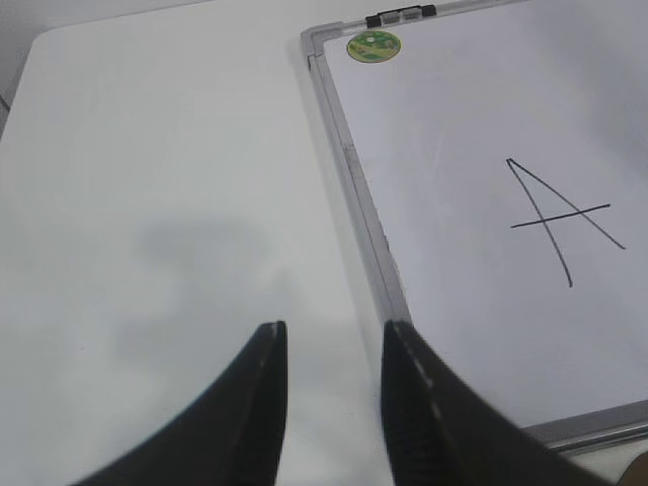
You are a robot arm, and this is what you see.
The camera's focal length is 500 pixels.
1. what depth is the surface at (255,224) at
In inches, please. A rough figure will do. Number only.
16
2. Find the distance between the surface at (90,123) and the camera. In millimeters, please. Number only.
512
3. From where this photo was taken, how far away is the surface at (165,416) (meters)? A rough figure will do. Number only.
0.33
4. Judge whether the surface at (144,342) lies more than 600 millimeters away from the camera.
no
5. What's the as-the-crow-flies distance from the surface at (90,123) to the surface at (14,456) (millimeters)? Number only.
318
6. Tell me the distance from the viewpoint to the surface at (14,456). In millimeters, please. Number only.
325
